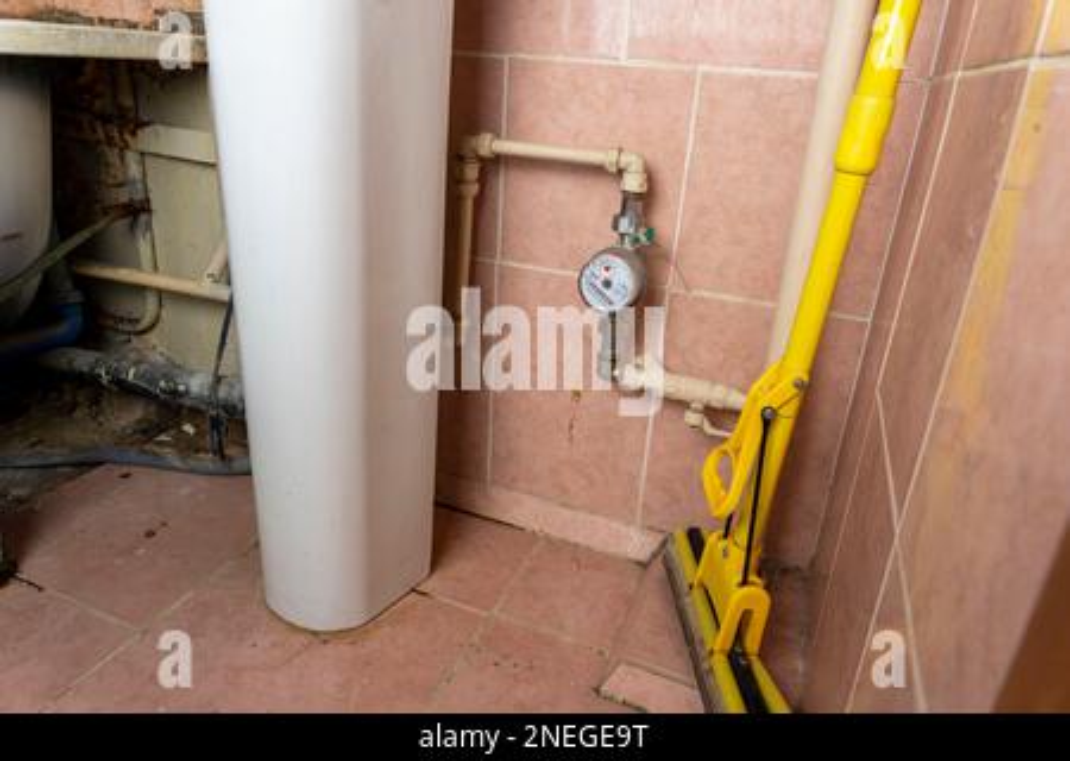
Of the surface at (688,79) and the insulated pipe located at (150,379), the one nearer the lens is the surface at (688,79).
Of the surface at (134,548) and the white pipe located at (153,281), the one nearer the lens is the surface at (134,548).
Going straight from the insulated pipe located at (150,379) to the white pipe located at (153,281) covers 13.2 centimetres.
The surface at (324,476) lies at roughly 87.0 centimetres from the camera.
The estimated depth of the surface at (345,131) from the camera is 75.4 centimetres.
